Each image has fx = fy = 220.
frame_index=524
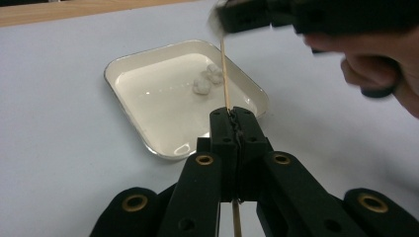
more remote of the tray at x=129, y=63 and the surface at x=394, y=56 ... the tray at x=129, y=63
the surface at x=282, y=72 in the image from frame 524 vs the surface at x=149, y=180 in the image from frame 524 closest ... the surface at x=149, y=180 in the image from frame 524
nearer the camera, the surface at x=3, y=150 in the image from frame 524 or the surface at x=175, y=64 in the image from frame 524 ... the surface at x=3, y=150 in the image from frame 524
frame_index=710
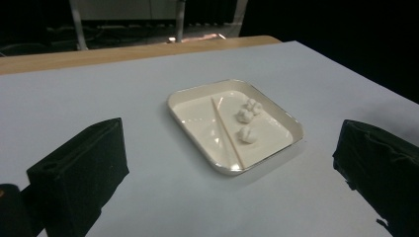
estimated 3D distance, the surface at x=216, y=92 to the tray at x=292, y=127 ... 12.8 cm
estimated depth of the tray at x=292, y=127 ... 30.4 cm
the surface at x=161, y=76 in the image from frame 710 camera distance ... 36.5 cm
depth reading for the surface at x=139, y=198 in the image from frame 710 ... 19.9 cm
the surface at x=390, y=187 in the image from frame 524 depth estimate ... 22.6 cm
